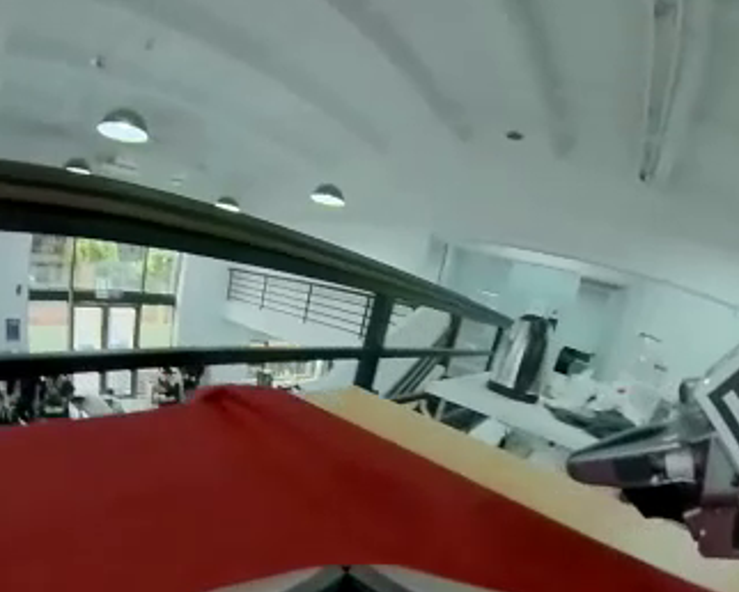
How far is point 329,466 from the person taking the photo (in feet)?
1.021

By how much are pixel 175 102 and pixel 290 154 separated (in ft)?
6.967

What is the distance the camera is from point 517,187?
5242 millimetres

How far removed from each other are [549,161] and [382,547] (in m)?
5.932

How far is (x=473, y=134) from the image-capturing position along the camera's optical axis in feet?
16.542

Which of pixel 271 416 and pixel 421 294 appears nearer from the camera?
pixel 271 416

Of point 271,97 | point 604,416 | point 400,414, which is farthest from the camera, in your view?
point 271,97

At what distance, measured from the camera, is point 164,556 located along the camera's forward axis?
0.150 metres

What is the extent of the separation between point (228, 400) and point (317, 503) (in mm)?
237

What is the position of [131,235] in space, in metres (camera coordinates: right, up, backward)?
(-0.293, 0.091, -0.392)

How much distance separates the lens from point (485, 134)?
4.912 meters

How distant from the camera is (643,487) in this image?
220 mm

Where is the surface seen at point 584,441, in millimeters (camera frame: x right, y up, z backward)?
(458, -278, -629)

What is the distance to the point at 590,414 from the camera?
0.766 meters

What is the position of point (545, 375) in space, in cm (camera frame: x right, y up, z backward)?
(47.0, -19.1, -86.8)

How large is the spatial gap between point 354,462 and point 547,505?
25.0cm

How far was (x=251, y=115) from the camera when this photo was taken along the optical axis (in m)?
4.956

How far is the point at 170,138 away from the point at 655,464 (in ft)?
21.719

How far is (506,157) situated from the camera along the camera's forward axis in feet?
17.251

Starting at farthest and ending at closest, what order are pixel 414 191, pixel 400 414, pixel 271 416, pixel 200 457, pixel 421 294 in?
pixel 414 191 > pixel 421 294 > pixel 400 414 > pixel 271 416 > pixel 200 457

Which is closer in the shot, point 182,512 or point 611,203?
point 182,512

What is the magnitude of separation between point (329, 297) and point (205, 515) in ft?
21.326
